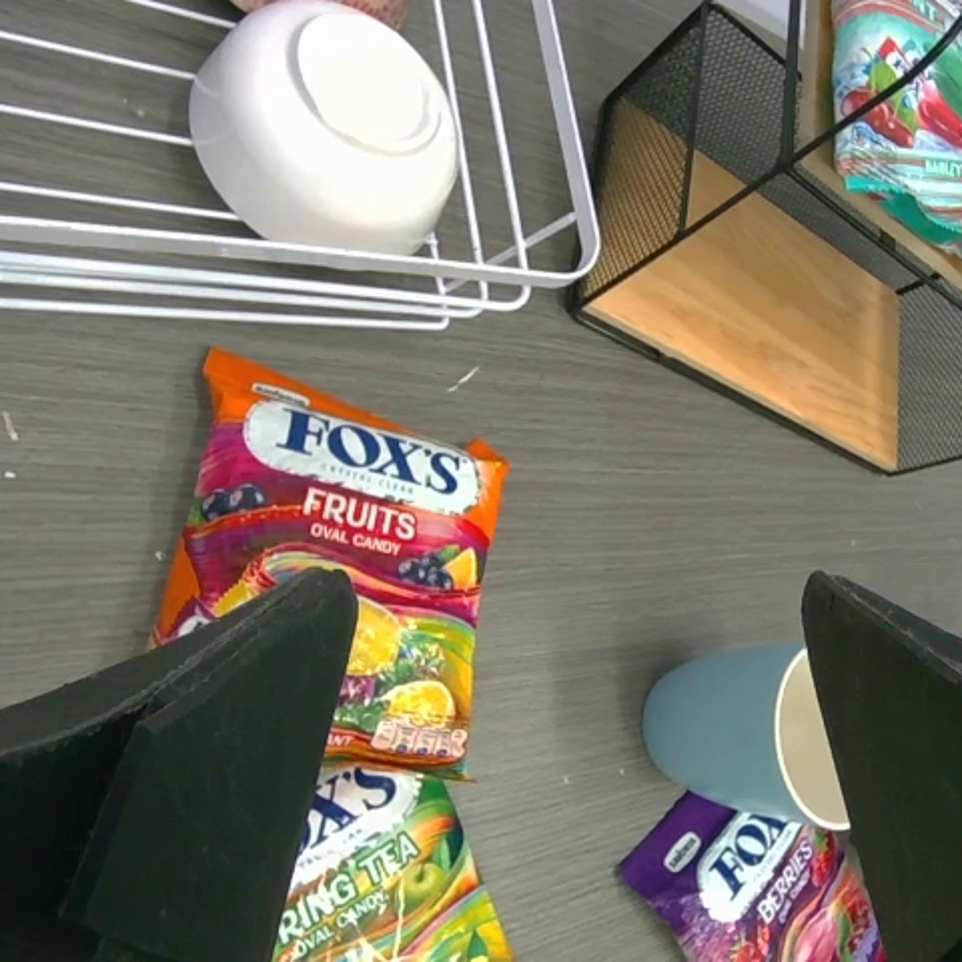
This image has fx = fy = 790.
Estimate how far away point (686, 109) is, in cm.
43.7
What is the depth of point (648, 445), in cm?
45.5
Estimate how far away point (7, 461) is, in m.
0.274
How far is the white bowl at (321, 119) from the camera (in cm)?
30.2
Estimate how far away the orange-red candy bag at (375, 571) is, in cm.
29.8
